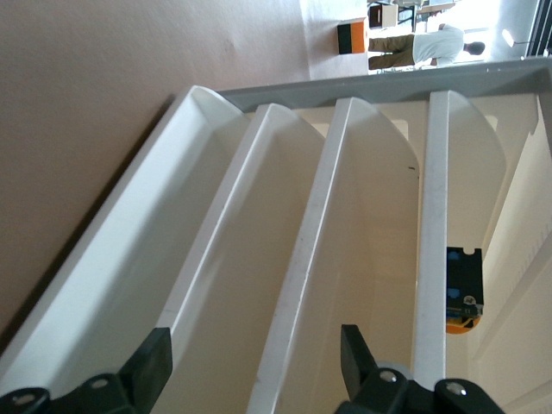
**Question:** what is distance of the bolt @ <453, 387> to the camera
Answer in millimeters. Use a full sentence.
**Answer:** The camera's distance to the bolt @ <453, 387> comes out to 99 millimeters.

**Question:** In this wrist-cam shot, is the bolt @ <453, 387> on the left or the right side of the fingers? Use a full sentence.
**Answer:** To center on the bolt @ <453, 387>, the arm must translate right.

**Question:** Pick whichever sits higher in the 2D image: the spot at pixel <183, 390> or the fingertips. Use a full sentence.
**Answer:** The fingertips are higher in the 2D image.

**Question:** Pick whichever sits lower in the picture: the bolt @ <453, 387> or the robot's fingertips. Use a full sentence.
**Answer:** In the picture, the bolt @ <453, 387> appears lower than the robot's fingertips.

